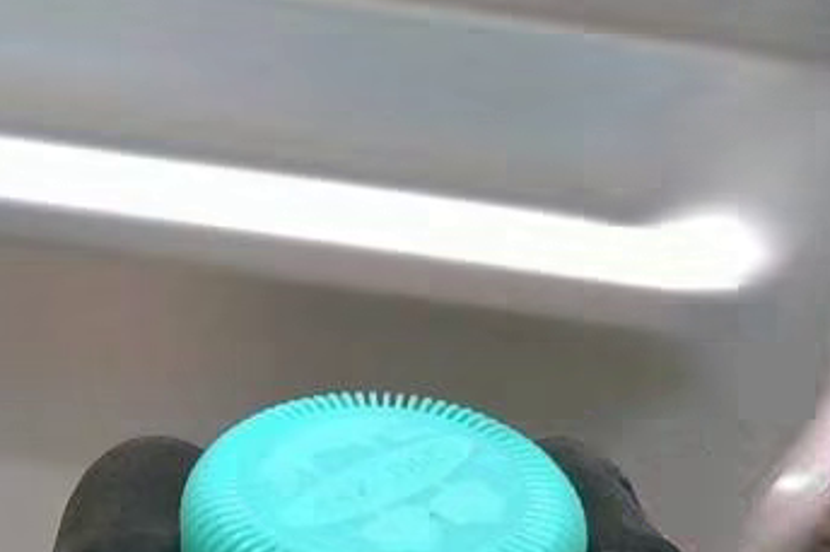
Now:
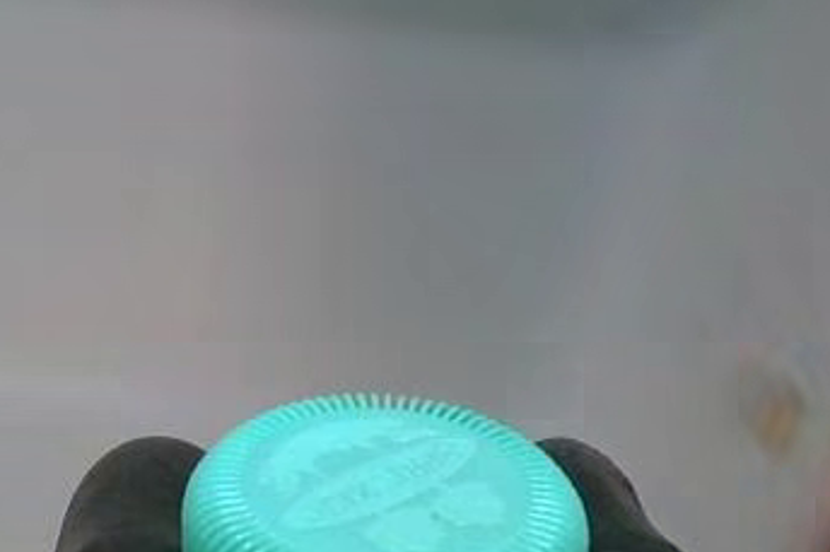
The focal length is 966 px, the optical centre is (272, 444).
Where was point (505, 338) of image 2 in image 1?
out of view
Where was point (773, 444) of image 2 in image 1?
out of view
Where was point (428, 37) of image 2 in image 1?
hidden
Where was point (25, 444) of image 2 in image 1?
out of view
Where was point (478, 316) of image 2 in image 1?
out of view
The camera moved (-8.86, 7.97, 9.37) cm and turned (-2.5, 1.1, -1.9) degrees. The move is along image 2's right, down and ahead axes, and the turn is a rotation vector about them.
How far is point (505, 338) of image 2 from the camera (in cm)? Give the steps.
Match in image 1: out of view, so can't triangulate
Depth ≈ 23.1 cm
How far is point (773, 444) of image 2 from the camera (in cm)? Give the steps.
Match in image 1: out of view, so can't triangulate
Depth ≈ 18.1 cm
